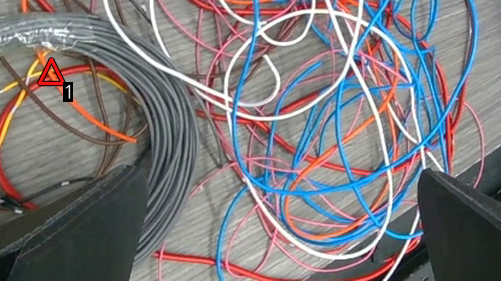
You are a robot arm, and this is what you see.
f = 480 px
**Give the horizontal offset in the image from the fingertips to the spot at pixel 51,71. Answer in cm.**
9.8 centimetres to the left

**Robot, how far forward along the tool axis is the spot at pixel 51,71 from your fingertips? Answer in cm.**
6.3 centimetres

